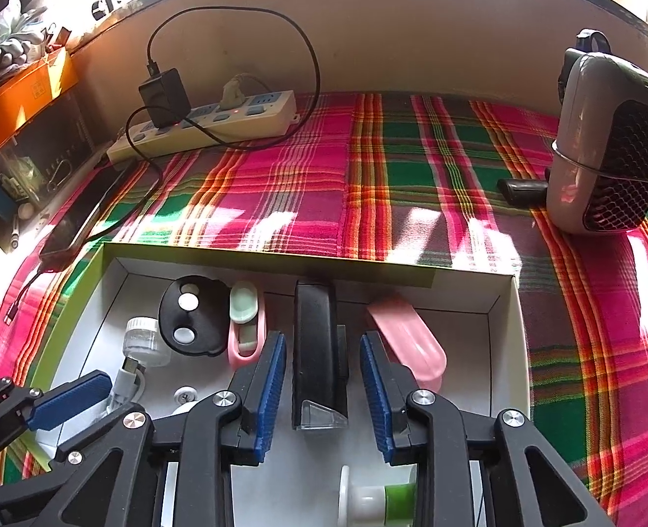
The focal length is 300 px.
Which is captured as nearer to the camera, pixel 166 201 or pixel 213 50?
pixel 166 201

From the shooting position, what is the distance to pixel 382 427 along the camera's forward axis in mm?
74

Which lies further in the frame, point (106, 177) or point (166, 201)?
point (106, 177)

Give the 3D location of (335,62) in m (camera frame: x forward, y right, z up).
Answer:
(0.323, 0.015, 0.255)

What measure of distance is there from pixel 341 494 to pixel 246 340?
79mm

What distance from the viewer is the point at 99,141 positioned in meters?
0.412

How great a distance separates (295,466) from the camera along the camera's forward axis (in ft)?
0.360

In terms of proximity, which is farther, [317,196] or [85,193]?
[85,193]

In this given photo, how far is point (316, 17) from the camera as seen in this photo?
0.277 m

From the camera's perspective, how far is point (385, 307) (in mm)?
130

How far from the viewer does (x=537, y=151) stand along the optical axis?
0.781 ft

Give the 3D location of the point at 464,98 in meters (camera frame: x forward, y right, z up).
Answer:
(0.321, 0.183, 0.215)

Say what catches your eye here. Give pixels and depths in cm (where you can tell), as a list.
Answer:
- white cable [125,385]
- pink case [407,343]: 11.5 cm
- white box [509,328]: 11.1 cm
- plaid cloth [445,171]: 22.4 cm
- upright black block [317,352]: 11.5 cm
- white-and-green knob [371,500]: 7.9 cm

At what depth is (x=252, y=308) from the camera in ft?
0.442

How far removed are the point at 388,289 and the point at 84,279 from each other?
18.4cm

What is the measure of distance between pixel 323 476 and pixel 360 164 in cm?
22.1

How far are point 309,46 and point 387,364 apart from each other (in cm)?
34.7

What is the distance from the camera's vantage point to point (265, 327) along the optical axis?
133 mm
